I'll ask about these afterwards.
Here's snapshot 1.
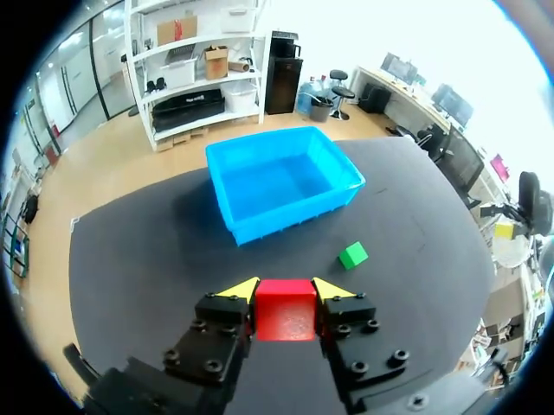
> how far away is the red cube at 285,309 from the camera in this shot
Close to 8.4 cm.
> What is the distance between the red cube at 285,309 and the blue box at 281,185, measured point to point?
Around 27.3 cm.
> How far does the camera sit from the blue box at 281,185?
Roughly 33.8 cm from the viewpoint.
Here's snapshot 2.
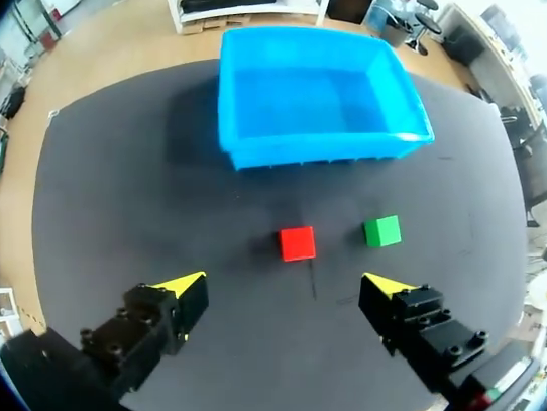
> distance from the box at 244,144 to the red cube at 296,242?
I get 9.9 cm.
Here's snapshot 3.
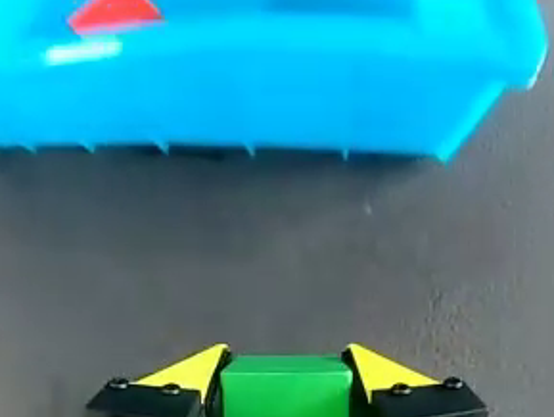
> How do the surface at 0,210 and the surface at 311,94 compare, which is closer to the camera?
Closer: the surface at 311,94
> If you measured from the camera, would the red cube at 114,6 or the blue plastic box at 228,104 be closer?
Looks like the blue plastic box.
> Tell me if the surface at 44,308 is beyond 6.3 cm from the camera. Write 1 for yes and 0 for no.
1
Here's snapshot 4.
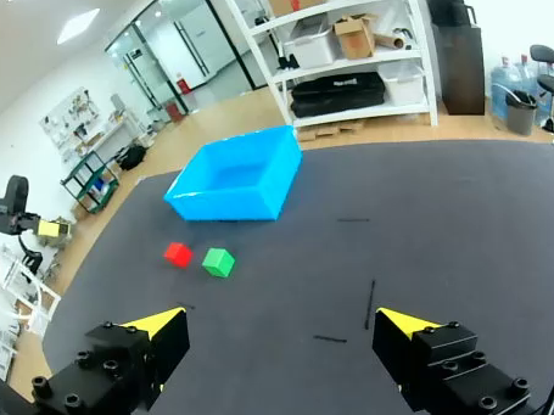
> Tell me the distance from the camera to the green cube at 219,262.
Close to 34.9 cm.
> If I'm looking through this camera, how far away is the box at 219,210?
Approximately 42.7 cm.
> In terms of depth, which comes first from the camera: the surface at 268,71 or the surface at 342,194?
The nearer one is the surface at 342,194.
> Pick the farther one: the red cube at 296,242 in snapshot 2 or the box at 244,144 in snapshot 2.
The more distant is the red cube.
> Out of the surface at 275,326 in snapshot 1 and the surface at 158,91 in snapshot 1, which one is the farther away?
The surface at 158,91 in snapshot 1.
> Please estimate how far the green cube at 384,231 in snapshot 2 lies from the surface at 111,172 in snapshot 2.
That's roughly 33.7 cm.
